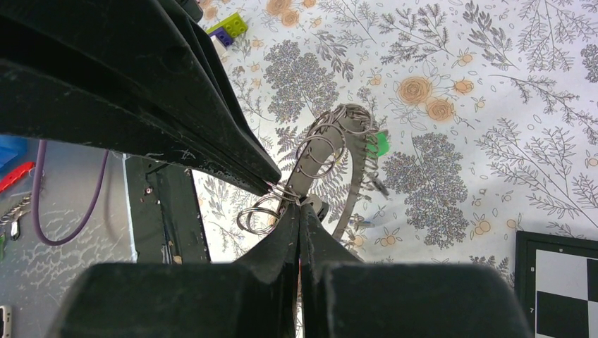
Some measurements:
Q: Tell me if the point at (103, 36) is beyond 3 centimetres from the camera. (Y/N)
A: Y
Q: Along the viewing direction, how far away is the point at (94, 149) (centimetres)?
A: approximately 56.5 centimetres
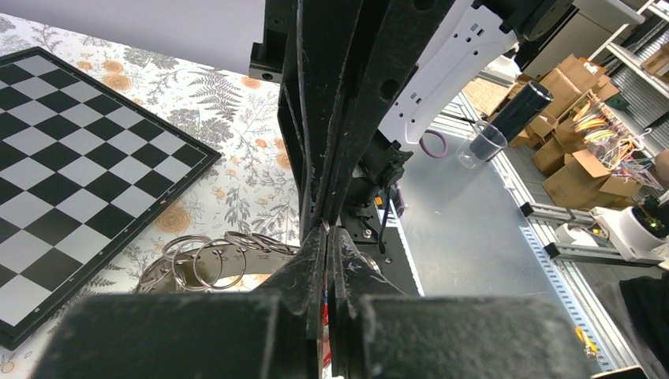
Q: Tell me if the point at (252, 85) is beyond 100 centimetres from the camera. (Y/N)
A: N
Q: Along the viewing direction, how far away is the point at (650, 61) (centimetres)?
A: approximately 318.8 centimetres
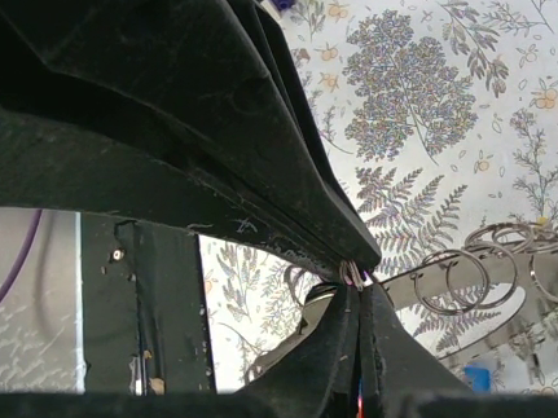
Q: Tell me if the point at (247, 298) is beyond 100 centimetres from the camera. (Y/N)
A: N
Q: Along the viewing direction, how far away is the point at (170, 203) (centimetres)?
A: approximately 12.1 centimetres
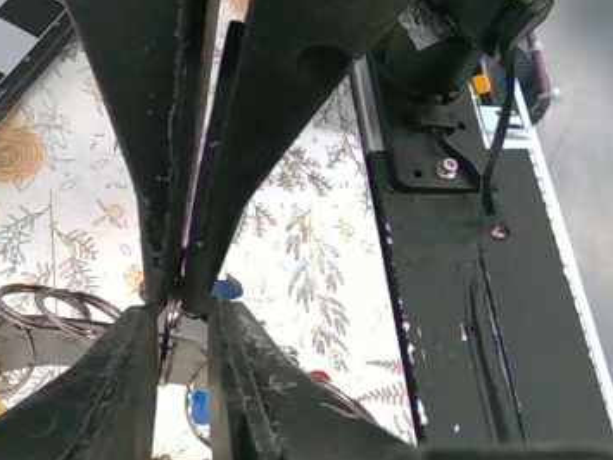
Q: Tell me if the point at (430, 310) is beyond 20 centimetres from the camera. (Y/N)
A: Y
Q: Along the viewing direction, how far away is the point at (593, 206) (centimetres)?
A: approximately 54.8 centimetres
